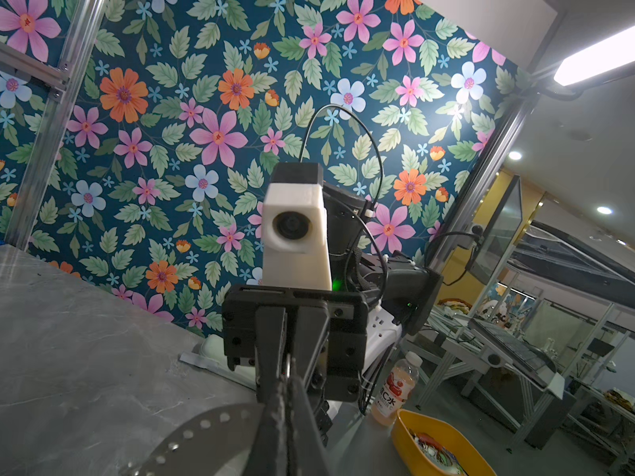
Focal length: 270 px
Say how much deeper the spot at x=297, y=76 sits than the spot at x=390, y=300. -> 14.7 cm
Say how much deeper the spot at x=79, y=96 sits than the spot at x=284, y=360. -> 45.2 cm
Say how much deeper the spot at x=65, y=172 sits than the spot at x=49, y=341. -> 19.8 cm
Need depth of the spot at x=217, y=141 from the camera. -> 66.1 cm
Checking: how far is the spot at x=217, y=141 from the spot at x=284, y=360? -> 63.7 cm
